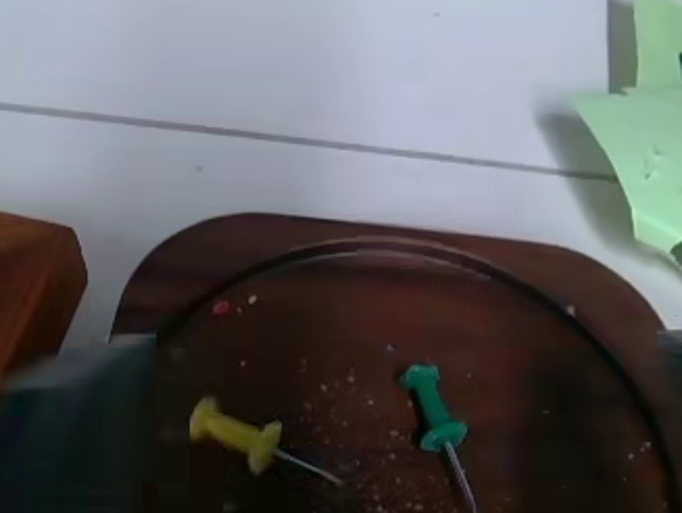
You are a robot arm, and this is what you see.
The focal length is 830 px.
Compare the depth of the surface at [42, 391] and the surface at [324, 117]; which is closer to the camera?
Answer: the surface at [42, 391]
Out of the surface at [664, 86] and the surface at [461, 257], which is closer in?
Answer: the surface at [461, 257]
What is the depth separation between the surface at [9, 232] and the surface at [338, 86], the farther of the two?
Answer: roughly 5.1cm
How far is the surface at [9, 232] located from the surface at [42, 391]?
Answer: roughly 7.4cm
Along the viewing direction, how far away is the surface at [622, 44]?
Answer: roughly 20.9cm
